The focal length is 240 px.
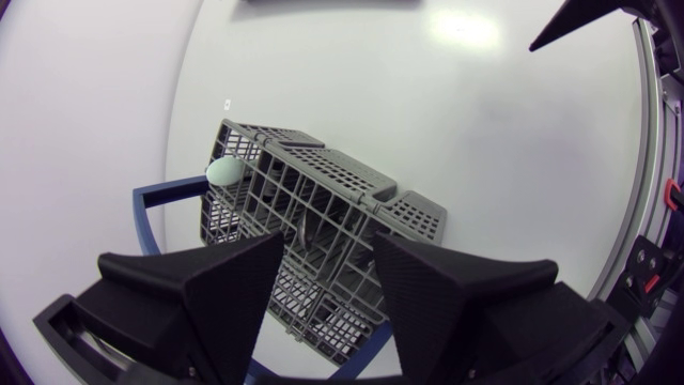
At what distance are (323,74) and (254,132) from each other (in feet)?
0.486

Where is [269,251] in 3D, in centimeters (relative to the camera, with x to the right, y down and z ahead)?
(-2.5, 3.1, 9.3)

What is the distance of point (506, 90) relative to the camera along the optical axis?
18.8 centimetres

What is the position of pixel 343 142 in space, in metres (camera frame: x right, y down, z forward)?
(0.014, -0.037, 0.283)

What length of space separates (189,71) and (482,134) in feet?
1.939

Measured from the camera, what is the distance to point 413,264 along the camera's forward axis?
6.5cm

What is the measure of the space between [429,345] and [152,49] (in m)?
0.694

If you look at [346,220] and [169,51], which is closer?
[346,220]

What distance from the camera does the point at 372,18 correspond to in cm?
25.1

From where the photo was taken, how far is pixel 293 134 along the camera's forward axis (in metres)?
0.275

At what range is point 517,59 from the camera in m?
0.175

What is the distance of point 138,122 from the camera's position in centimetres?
45.7

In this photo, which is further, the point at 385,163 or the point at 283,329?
the point at 283,329

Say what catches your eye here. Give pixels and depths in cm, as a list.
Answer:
- blue handle [160, 199]: 17.6 cm
- basket [320, 203]: 17.0 cm

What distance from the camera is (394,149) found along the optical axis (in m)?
0.254

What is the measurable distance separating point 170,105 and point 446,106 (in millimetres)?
634

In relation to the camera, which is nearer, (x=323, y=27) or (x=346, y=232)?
(x=346, y=232)

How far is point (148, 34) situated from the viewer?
1.268 feet
